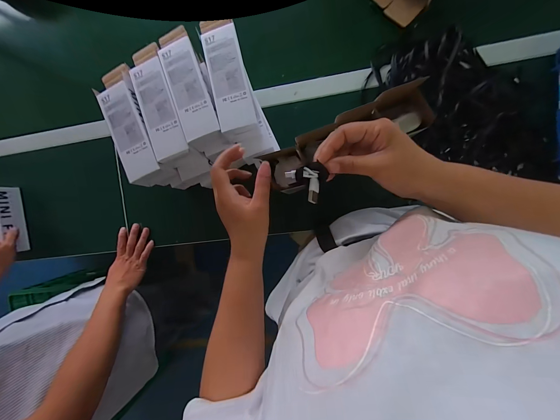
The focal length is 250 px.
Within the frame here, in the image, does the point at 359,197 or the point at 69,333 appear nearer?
the point at 359,197

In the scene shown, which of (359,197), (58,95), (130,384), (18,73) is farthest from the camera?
(58,95)

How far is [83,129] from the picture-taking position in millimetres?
1153

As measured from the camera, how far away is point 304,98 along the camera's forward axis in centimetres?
57.4

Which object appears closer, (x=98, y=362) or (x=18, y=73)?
(x=98, y=362)

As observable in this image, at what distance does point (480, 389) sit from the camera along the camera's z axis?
13.8 cm

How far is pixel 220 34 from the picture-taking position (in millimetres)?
421

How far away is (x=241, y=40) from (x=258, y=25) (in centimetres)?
4.5

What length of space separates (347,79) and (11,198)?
2.989 ft

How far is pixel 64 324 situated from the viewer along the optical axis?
0.517 metres

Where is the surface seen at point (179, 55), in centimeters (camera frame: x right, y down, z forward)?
(-17.1, -26.2, 43.2)

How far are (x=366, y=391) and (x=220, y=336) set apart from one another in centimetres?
24.5

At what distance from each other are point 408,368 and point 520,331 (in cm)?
6.4

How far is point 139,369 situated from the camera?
0.593 m

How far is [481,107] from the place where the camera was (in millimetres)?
489

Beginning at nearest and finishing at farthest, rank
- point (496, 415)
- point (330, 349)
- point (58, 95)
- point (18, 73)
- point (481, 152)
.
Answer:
1. point (496, 415)
2. point (330, 349)
3. point (481, 152)
4. point (18, 73)
5. point (58, 95)

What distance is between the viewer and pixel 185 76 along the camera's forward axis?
1.416ft

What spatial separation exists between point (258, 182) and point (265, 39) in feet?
1.284

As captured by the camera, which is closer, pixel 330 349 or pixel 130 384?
pixel 330 349

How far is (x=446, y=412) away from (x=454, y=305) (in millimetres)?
58

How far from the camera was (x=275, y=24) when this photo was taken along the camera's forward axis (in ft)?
1.748

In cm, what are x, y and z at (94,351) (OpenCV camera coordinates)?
(-33.9, 25.9, 46.4)

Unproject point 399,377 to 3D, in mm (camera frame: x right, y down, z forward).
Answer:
(72, 101, 153)
